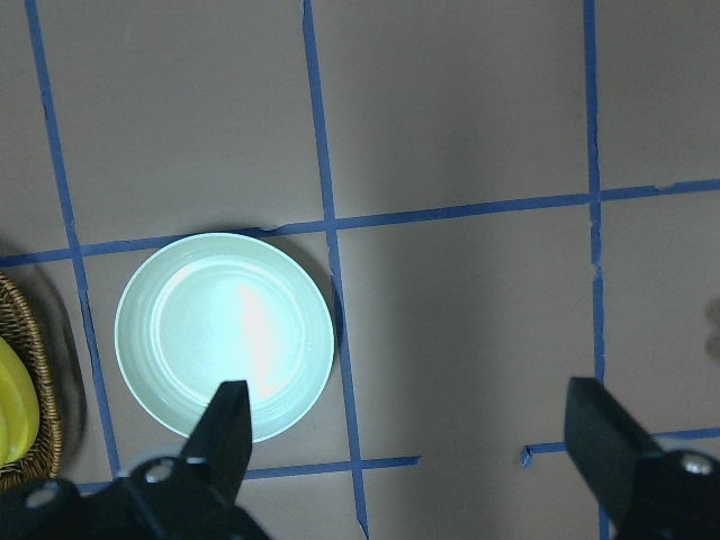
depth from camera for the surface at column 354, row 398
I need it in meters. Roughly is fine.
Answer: 0.51 meters.
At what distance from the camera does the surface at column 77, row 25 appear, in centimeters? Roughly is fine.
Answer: 45 centimeters.
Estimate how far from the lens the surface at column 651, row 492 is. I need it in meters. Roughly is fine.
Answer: 0.09 meters.
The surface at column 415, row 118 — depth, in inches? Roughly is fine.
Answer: 18 inches.
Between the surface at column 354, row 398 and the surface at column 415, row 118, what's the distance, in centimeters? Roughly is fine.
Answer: 27 centimeters.
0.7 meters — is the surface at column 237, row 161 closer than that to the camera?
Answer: Yes.
